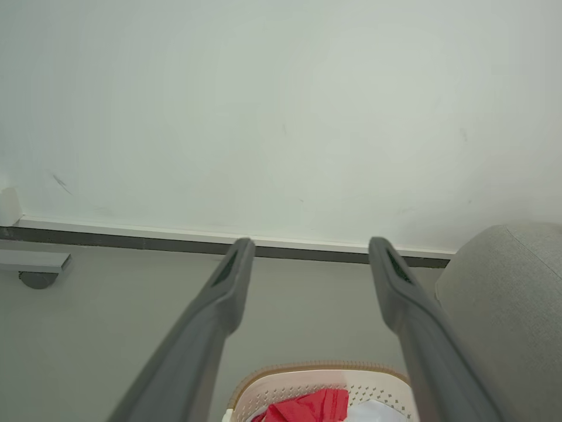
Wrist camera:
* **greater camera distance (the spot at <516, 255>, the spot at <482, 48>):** The spot at <482, 48>
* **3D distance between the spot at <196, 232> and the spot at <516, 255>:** 70.3 centimeters
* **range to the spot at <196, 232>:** 76.2 centimeters
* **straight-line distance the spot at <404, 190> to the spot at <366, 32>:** 38.1 centimeters
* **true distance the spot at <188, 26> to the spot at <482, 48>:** 58.4 centimeters
